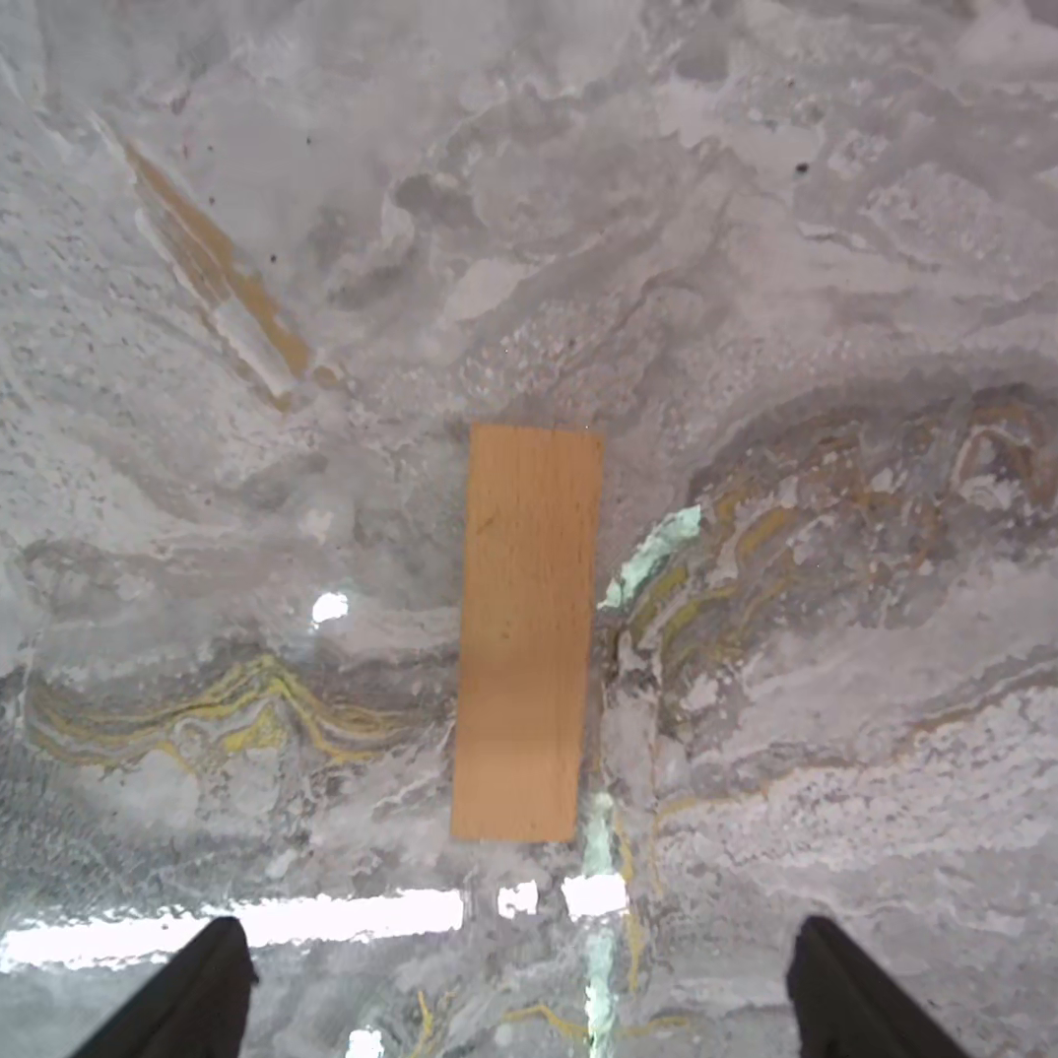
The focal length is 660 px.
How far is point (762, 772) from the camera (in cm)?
14.7
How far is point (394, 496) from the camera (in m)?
0.134
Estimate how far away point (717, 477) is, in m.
0.137
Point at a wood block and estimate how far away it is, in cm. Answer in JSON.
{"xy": [534, 490], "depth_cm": 12.1}
